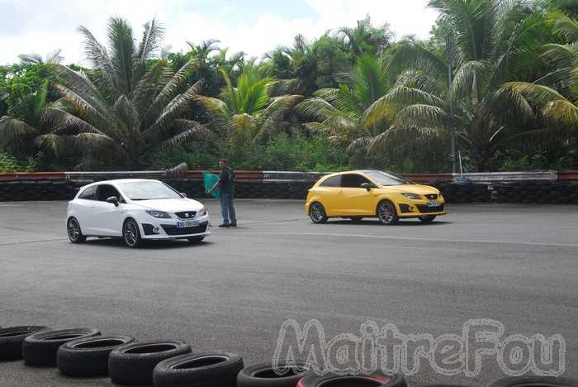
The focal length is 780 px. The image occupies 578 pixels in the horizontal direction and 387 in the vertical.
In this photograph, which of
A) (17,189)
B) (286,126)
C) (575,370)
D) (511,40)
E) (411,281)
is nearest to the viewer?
(575,370)

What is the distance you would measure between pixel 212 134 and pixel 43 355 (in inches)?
1232

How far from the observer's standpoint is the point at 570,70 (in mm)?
26312

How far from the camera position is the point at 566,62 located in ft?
89.1

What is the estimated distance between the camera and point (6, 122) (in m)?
38.4

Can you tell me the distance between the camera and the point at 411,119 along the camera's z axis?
28.7m

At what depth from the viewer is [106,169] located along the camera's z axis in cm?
3806

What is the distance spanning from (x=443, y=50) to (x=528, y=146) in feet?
18.1

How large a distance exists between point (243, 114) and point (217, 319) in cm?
2796

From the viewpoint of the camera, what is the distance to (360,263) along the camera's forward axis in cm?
1268

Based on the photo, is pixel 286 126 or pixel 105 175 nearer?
pixel 105 175

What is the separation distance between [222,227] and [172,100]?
18.1 m

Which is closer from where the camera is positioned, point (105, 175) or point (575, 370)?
point (575, 370)

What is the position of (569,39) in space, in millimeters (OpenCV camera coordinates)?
(10315, -5666, 28781)

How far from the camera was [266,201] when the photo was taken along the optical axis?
31812 mm

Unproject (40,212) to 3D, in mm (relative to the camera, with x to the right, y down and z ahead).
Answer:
(-9076, 677, 28516)

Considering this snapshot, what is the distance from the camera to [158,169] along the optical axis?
1458 inches

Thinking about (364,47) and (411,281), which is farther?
(364,47)

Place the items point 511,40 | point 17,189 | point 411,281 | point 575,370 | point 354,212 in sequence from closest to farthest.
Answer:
point 575,370, point 411,281, point 354,212, point 511,40, point 17,189

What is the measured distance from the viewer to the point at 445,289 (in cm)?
978

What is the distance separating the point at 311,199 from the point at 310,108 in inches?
556

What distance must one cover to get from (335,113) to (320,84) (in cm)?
1254

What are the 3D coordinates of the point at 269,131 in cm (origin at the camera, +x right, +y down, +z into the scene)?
(-92, -296, 3719)
